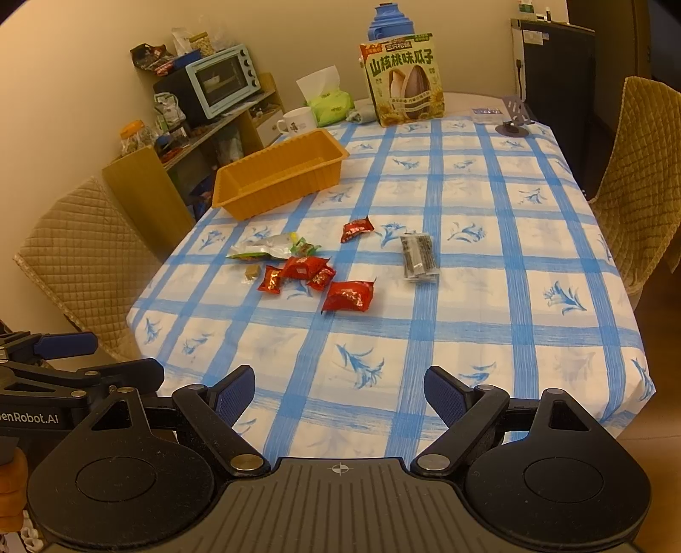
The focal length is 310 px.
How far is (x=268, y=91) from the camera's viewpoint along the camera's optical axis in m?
1.435

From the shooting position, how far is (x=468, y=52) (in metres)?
1.020

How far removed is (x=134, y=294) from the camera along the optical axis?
1.047m

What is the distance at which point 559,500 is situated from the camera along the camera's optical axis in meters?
0.038

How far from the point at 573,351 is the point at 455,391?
11.07 inches

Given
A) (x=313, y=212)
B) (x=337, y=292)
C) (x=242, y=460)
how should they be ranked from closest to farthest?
(x=242, y=460), (x=337, y=292), (x=313, y=212)

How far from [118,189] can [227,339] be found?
114.6 cm

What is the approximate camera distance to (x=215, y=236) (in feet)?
1.955

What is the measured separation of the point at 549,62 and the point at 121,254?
1720mm

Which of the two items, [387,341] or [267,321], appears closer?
[387,341]

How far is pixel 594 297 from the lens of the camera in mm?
307

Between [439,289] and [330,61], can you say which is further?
[330,61]

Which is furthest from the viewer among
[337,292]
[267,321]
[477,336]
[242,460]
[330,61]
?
[330,61]

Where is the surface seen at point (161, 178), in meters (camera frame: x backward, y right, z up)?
(-0.962, -0.645, 0.418)

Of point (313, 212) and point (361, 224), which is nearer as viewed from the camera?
point (361, 224)

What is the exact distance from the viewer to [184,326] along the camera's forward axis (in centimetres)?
44.6

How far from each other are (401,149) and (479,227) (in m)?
0.324

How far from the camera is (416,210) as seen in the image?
49.3cm

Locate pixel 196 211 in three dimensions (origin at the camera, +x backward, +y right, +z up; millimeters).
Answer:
(-1183, -589, 342)

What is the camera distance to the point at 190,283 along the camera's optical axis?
1.690ft

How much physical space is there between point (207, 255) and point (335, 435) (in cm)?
41.8

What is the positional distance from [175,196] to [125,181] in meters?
0.280

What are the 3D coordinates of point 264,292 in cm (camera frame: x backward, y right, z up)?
(-45.1, -10.9, 0.2)
